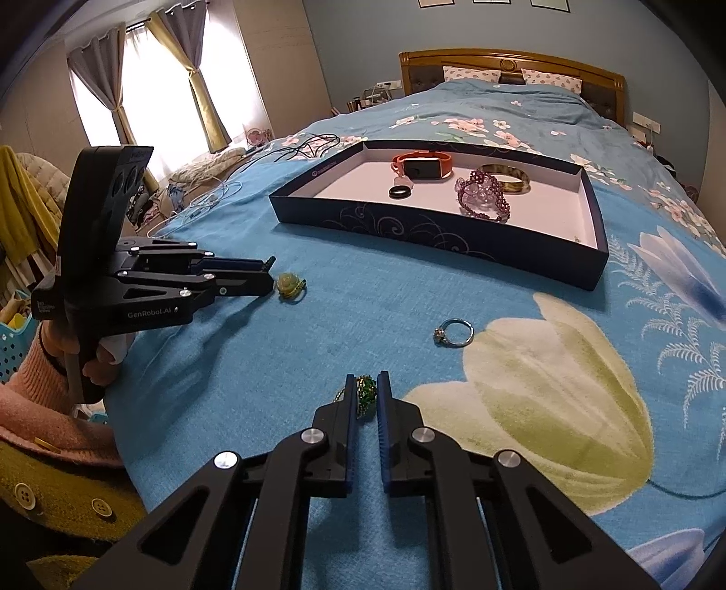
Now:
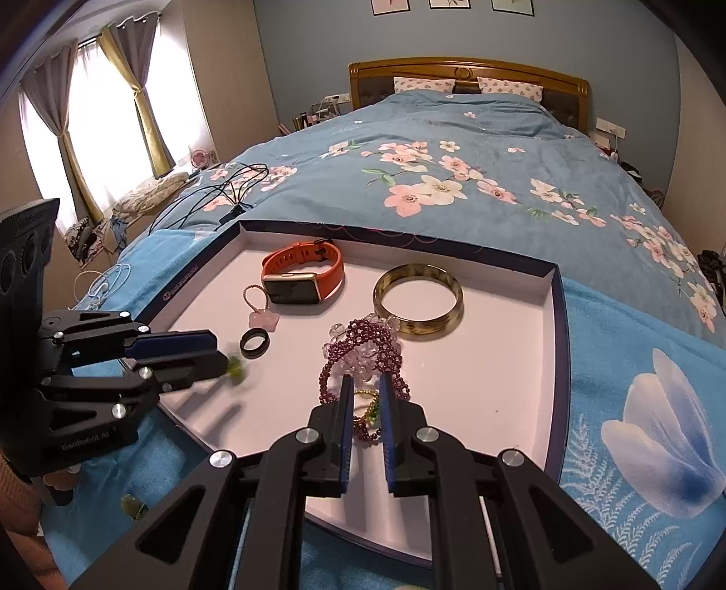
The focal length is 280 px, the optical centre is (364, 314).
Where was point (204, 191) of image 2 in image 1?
[280, 153]
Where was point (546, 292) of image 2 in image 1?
[579, 184]
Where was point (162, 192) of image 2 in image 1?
[220, 164]
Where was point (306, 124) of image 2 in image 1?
[360, 107]
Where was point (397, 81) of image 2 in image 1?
[447, 70]
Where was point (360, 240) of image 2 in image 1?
[461, 151]
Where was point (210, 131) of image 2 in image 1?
[266, 111]
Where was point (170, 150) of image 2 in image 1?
[226, 128]
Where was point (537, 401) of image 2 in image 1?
[583, 224]
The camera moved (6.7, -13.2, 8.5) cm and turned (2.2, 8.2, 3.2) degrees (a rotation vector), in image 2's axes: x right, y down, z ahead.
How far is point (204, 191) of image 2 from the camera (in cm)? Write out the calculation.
Match in image 1: (280, 153)
Lens distortion: too large to triangulate
Depth ≈ 75.9 cm
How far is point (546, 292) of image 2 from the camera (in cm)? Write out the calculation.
Match in image 1: (579, 184)
Lens distortion: too large to triangulate
Depth ≈ 16.7 cm
